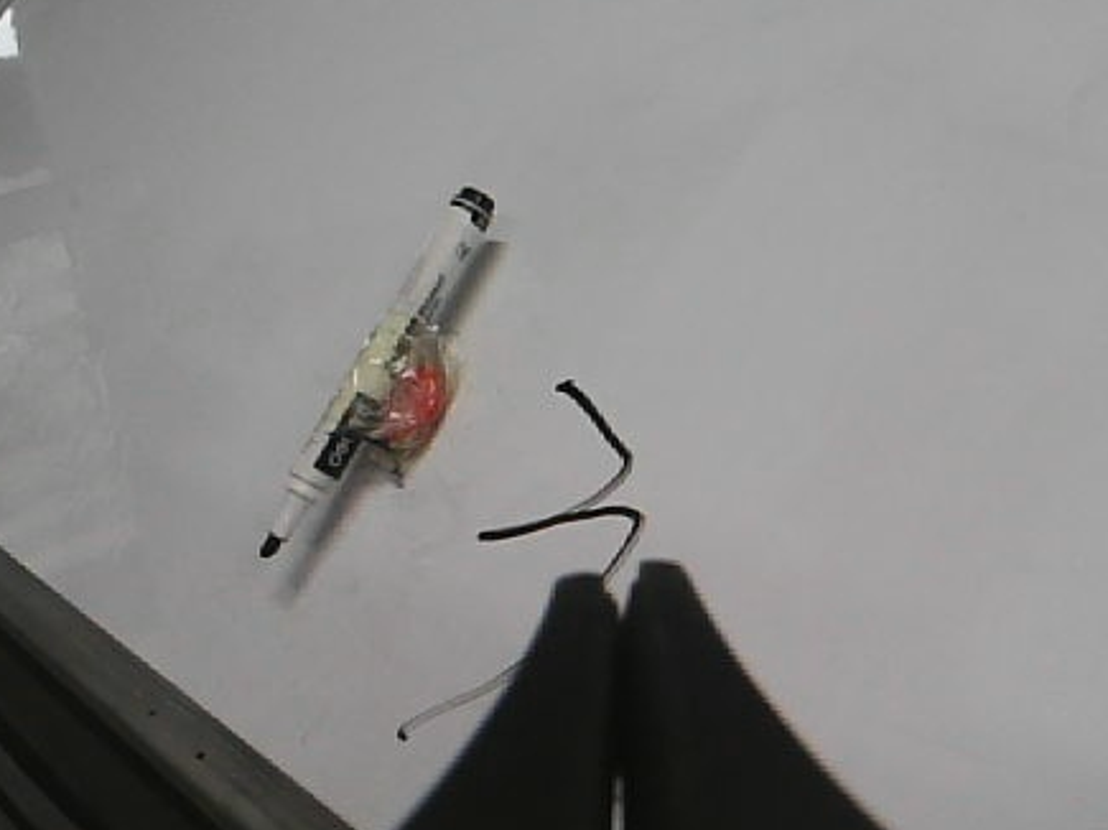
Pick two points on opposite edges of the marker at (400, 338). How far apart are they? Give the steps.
Physical span ≈ 14.2 cm
Opposite edges: (268, 556), (487, 197)
Apparent span = √((487 − 268)² + (556 − 197)²) = 421 px
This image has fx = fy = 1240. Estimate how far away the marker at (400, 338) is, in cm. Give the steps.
Distance from the camera = focal length × physical span / apparent span = 1240 × 14.2 / 421 = 41.8 cm
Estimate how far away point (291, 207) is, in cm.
53.5
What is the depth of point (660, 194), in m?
0.41
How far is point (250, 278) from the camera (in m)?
0.53
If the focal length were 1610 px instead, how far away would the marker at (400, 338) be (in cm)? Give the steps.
Distance from the camera = focal length × physical span / apparent span = 1610 × 14.2 / 421 = 54.3 cm
